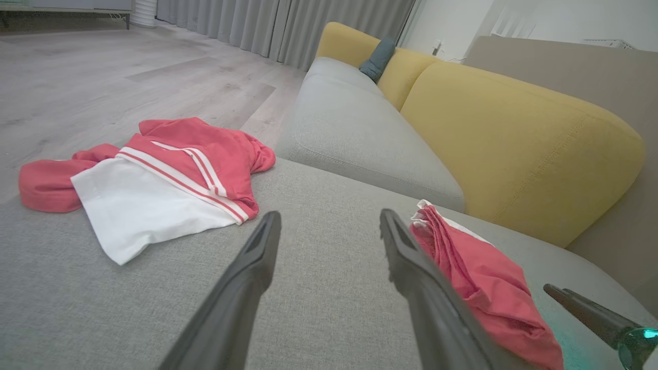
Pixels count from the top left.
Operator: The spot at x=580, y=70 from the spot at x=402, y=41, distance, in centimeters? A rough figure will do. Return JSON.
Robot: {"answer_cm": 264}
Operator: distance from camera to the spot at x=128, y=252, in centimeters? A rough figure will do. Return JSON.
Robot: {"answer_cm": 21}
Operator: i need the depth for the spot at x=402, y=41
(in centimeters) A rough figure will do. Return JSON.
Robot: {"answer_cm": 307}
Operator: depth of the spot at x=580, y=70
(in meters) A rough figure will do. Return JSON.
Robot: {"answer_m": 0.87}
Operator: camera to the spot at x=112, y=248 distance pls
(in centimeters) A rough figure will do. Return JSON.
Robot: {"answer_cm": 21}
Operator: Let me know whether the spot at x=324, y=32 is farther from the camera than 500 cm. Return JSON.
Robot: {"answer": false}
